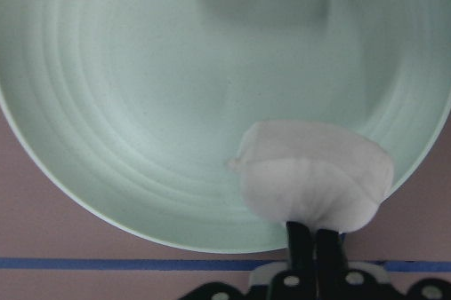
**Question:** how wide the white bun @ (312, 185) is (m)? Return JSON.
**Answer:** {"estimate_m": 0.041}

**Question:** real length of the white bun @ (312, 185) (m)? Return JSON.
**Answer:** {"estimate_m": 0.065}

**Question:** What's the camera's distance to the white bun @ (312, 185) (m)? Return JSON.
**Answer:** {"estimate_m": 0.155}

